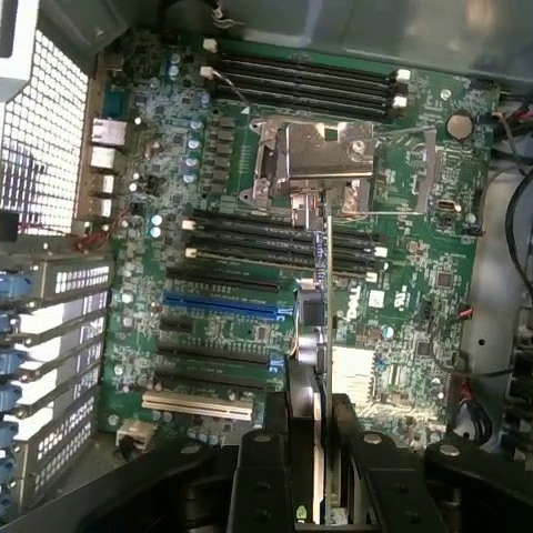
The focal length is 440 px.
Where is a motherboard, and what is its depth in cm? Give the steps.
Pixel: (244, 128)
Opposite edges: (115, 229), (471, 273)
Apparent span = sqrt((471 - 115)^2 + (273 - 229)^2) = 359 px
Actual span ≈ 28.4 cm
Depth = focal length * actual span / apparent span = 440 * 28.4 / 359 = 34.8 cm
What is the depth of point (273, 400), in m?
0.14
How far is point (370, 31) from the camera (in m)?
0.30
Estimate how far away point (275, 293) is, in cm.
34.6
